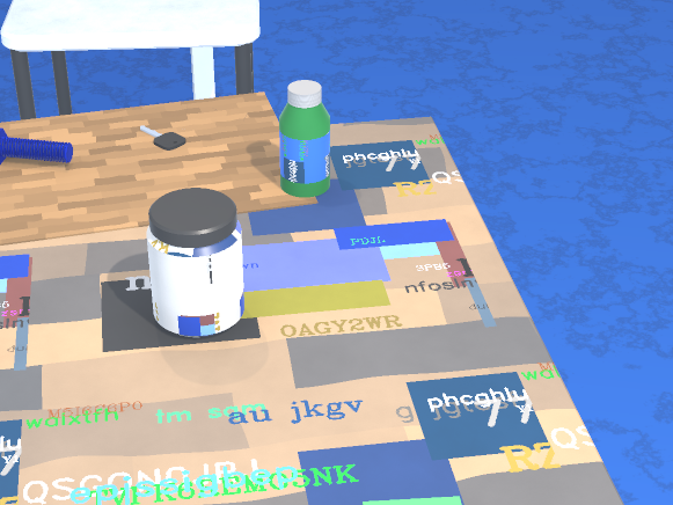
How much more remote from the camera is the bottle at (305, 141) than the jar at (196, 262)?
7.5 inches.
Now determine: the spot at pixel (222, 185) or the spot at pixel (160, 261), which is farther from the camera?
The spot at pixel (222, 185).
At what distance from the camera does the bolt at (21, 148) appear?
47.3 inches.
